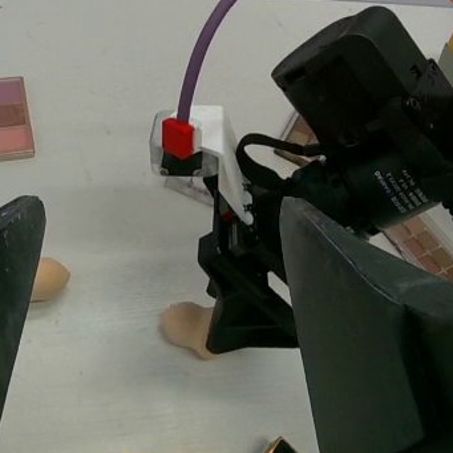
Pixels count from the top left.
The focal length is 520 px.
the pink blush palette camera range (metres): 0.514
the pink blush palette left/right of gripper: left
